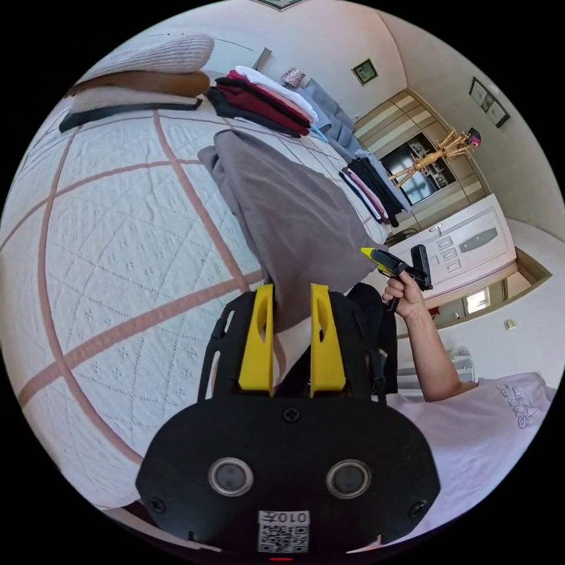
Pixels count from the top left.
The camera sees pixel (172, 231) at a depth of 14.1cm.
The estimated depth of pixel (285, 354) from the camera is 19.1cm.
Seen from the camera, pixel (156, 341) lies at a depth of 10.7cm.
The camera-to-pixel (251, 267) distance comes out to 18.9cm.
